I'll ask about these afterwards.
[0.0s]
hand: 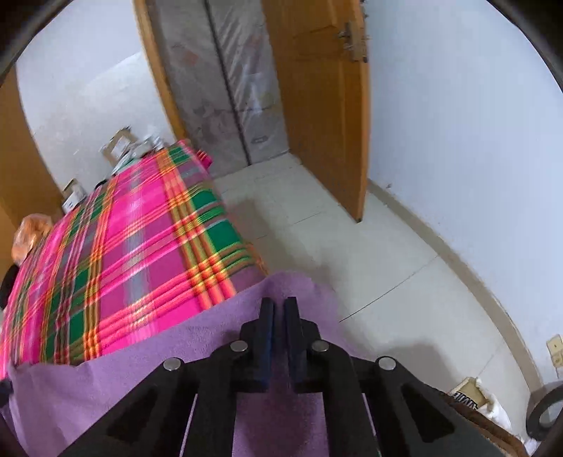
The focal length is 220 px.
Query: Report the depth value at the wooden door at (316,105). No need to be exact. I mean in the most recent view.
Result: Approx. 988 millimetres.
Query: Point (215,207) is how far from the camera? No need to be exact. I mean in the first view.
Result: Approx. 225 millimetres.
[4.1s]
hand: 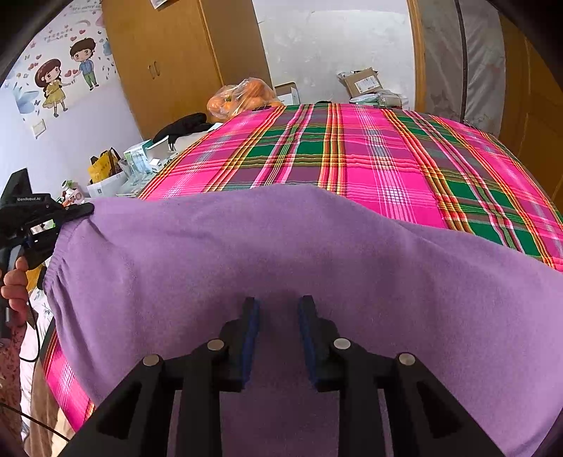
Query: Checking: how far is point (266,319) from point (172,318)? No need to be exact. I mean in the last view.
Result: Approx. 65 millimetres.
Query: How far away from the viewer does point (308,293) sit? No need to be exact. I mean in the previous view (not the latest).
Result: Approx. 137 millimetres.
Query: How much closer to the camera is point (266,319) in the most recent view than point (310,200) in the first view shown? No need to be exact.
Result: 1217 millimetres.
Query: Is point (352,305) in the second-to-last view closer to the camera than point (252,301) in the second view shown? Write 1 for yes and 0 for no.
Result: 0
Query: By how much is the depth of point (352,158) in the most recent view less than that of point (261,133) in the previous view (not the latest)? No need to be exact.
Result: 1368 millimetres.
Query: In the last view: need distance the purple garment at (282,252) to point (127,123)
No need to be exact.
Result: Approx. 1634 millimetres.
